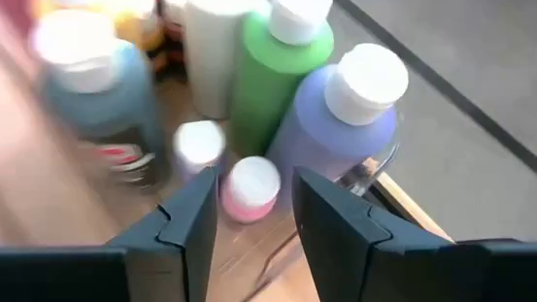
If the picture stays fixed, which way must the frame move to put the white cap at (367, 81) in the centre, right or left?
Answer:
right
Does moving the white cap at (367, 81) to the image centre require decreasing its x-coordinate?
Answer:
yes
